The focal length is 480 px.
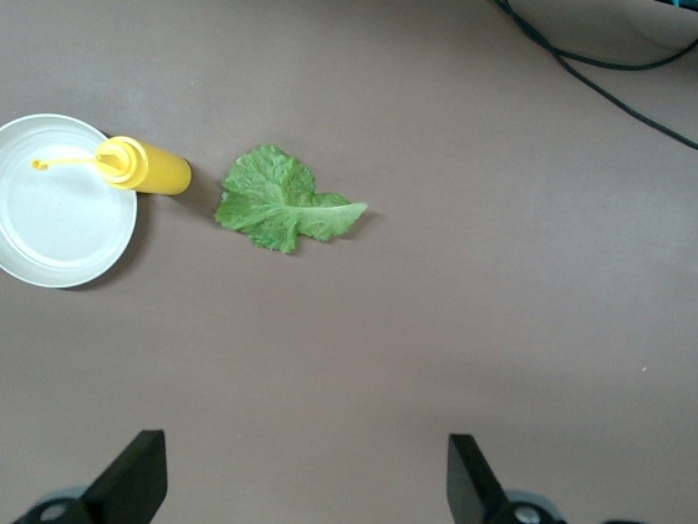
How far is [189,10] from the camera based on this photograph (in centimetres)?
55.6

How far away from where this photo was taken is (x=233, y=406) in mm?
597

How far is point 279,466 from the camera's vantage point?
60.4 centimetres

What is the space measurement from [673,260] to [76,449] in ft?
2.561

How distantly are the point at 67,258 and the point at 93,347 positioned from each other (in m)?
0.115

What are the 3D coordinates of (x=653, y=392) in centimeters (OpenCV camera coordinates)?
(38.2, 16.4, 60.0)

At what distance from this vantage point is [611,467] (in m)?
0.607

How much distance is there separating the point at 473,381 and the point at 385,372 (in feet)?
0.362

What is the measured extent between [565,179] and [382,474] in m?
0.428

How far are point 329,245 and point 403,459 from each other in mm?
286

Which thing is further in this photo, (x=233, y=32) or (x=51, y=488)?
(x=51, y=488)

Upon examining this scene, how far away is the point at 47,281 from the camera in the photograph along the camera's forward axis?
0.559 m

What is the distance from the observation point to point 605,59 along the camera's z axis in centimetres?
56.5

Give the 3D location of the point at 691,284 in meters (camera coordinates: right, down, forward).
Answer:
(0.419, 0.028, 0.589)

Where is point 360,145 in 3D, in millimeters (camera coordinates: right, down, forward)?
(13, -138, 571)

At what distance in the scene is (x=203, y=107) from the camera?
56.6cm

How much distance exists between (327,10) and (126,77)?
249 mm

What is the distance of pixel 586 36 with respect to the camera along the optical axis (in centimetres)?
56.2

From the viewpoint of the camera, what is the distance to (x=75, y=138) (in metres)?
0.554

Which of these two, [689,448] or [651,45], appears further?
[689,448]
